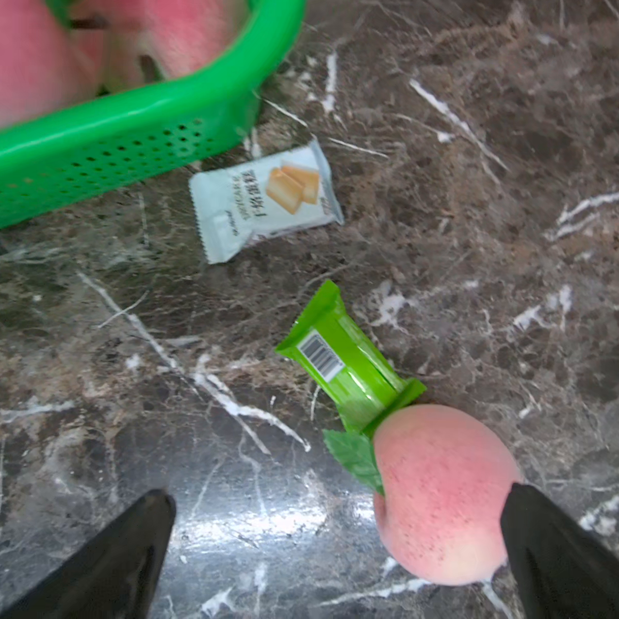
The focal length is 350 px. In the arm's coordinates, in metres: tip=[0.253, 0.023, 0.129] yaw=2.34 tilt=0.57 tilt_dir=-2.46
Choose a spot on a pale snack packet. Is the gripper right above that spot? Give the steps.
Pale snack packet: at (265, 198)
Spot straight below the gripper: (333, 428)
Offset right in the picture ≈ -0.042 m
Offset up in the picture ≈ 0.121 m
Picture right, in the arm's axes = (cos(yaw), sin(yaw)) = (cos(2.34), sin(2.34)) = (-0.696, 0.718)
Picture up, in the arm's axes = (-sin(yaw), cos(yaw)) = (-0.718, -0.696)
Move = offset right × picture right + offset up × picture up = -0.042 × (-0.696, 0.718) + 0.121 × (-0.718, -0.696) = (-0.058, -0.114) m
Target = tip + move = (0.253, 0.023) + (-0.058, -0.114) = (0.195, -0.091) m
Length of the move = √((-0.058)² + (-0.114)²) = 0.128 m
Lined up (within 0.02 m)? 0.128 ≥ 0.02, so no
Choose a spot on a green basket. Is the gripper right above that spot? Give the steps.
Green basket: at (206, 104)
Spot straight below the gripper: (333, 428)
Offset right in the picture ≈ -0.049 m
Offset up in the picture ≈ 0.122 m
Picture right, in the arm's axes = (cos(yaw), sin(yaw)) = (cos(2.34), sin(2.34)) = (-0.696, 0.718)
Picture up, in the arm's axes = (-sin(yaw), cos(yaw)) = (-0.718, -0.696)
Move = offset right × picture right + offset up × picture up = -0.049 × (-0.696, 0.718) + 0.122 × (-0.718, -0.696) = (-0.053, -0.120) m
Target = tip + move = (0.253, 0.023) + (-0.053, -0.120) = (0.200, -0.097) m
Length of the move = √((-0.053)² + (-0.120)²) = 0.131 m
Lined up (within 0.02 m)? 0.131 ≥ 0.02, so no
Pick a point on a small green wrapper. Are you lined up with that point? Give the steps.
Small green wrapper: at (327, 342)
Spot straight below the gripper: (333, 428)
Offset right in the picture ≈ -0.003 m
Offset up in the picture ≈ 0.042 m
Picture right, in the arm's axes = (cos(yaw), sin(yaw)) = (cos(2.34), sin(2.34)) = (-0.696, 0.718)
Picture up, in the arm's axes = (-sin(yaw), cos(yaw)) = (-0.718, -0.696)
Move = offset right × picture right + offset up × picture up = -0.003 × (-0.696, 0.718) + 0.042 × (-0.718, -0.696) = (-0.028, -0.031) m
Target = tip + move = (0.253, 0.023) + (-0.028, -0.031) = (0.225, -0.008) m
Length of the move = √((-0.028)² + (-0.031)²) = 0.042 m
Lined up (within 0.02 m)? 0.042 ≥ 0.02, so no
